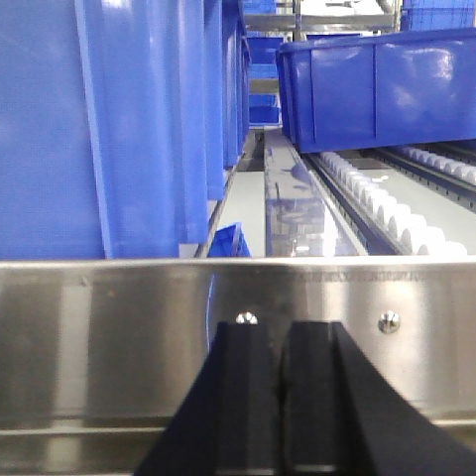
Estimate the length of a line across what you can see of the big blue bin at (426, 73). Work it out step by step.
Actual span ≈ 16.8 cm
Edges: (423, 32), (432, 141)
Apparent span = sqrt((432 - 423)^2 + (141 - 32)^2) = 109 px
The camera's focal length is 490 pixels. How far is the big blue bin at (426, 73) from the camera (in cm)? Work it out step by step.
Depth = focal length * actual span / apparent span = 490 * 16.8 / 109 = 75.5 cm
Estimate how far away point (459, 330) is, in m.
0.202
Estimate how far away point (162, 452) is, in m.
0.071
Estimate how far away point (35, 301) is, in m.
0.194
